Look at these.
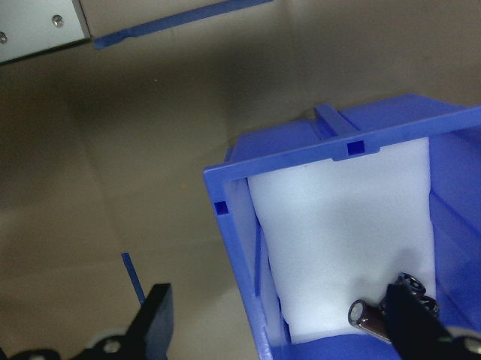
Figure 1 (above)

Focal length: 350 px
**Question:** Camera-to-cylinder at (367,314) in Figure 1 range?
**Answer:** The cylinder at (367,314) in Figure 1 lies at roughly 14.7in from the camera.

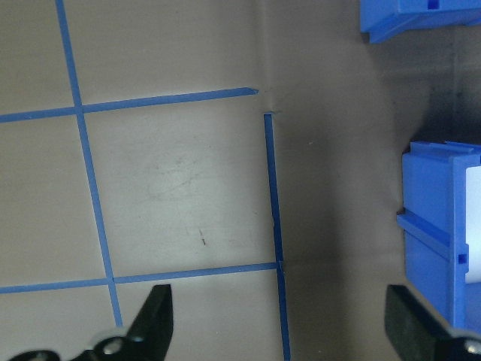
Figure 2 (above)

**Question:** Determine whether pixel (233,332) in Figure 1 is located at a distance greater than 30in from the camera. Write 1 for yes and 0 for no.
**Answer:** 0

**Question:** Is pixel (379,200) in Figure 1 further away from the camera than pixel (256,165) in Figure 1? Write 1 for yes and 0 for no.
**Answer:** 1

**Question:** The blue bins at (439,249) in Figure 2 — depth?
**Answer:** The blue bins at (439,249) in Figure 2 is at a depth of 14.6in.

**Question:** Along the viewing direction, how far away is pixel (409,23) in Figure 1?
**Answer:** The camera depth at pixel (409,23) in Figure 1 is 12.5in.

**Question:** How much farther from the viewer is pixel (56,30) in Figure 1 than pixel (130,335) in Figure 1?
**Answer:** How much farther pixel (56,30) in Figure 1 is than pixel (130,335) in Figure 1 from the camera: 8.6in.

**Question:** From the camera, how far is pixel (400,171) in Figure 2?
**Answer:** Pixel (400,171) in Figure 2 is at a depth of 18.1in.

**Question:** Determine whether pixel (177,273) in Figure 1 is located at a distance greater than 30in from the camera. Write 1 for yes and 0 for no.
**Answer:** 0

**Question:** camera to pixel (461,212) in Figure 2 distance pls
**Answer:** Pixel (461,212) in Figure 2 appears at a camera distance of 13.4in.

